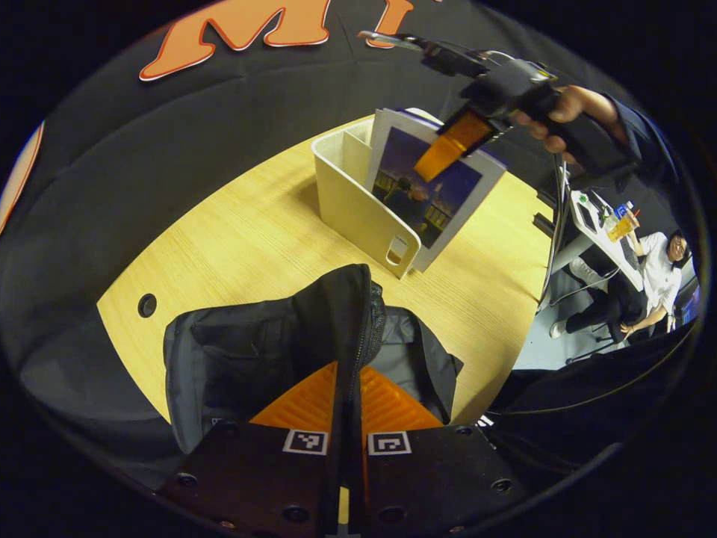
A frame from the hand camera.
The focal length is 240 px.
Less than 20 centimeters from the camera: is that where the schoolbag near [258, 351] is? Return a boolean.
False
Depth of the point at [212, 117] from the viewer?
30.2 centimeters from the camera.
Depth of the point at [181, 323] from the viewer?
Looks like 28.0 centimeters.
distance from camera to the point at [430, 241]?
Approximately 33.5 centimeters.
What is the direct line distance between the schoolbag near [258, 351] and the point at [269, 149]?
Close to 54.8 centimeters.
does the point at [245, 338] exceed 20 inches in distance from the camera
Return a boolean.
False
